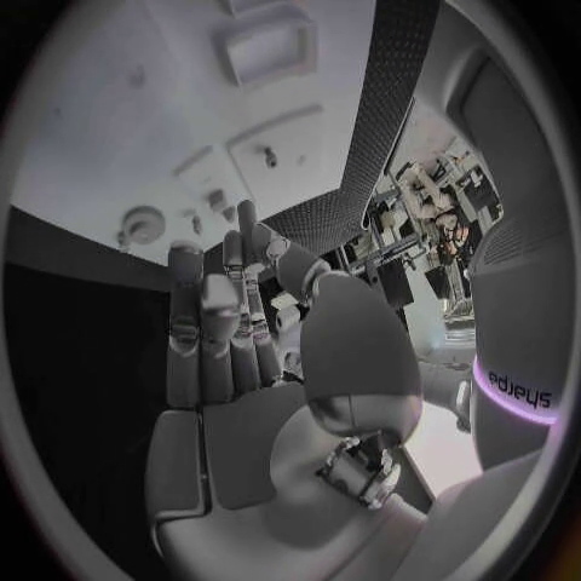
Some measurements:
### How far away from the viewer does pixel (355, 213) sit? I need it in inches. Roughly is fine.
About 17 inches.

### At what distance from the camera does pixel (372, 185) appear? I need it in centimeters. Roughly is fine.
About 32 centimeters.

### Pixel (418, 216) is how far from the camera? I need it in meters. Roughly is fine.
About 1.84 meters.

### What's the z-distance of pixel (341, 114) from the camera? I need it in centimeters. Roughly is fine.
About 14 centimeters.

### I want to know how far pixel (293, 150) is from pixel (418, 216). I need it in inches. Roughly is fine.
About 104 inches.

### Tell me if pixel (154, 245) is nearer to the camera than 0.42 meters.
Yes.

